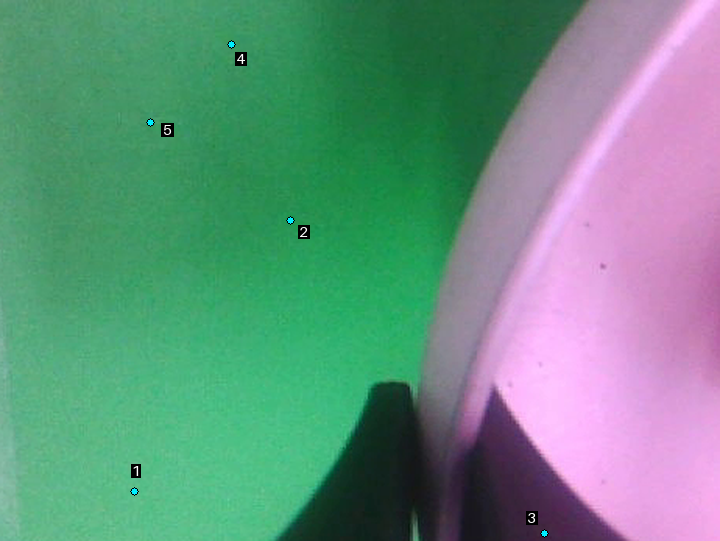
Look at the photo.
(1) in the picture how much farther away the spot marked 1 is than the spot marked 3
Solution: 11.4 cm.
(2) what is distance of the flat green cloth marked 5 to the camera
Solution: 15.8 cm.
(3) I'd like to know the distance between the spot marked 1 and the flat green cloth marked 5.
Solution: 8.9 cm.
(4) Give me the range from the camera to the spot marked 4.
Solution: 15.6 cm.
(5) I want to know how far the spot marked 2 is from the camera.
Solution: 17.5 cm.
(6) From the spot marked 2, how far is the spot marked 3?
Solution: 10.9 cm.
